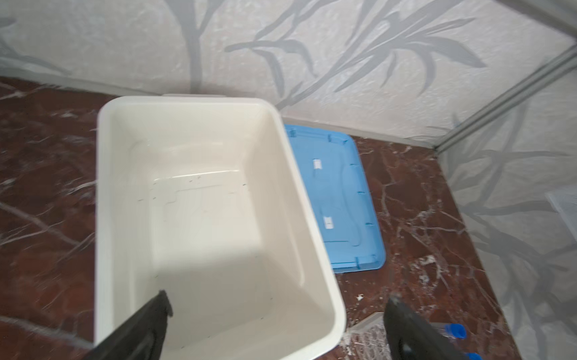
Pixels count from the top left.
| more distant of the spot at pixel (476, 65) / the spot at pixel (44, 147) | the spot at pixel (476, 65) |
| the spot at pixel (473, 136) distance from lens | 75 cm |
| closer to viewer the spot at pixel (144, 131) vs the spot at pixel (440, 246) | the spot at pixel (144, 131) |
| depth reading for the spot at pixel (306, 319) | 30 cm |
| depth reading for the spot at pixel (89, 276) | 32 cm |
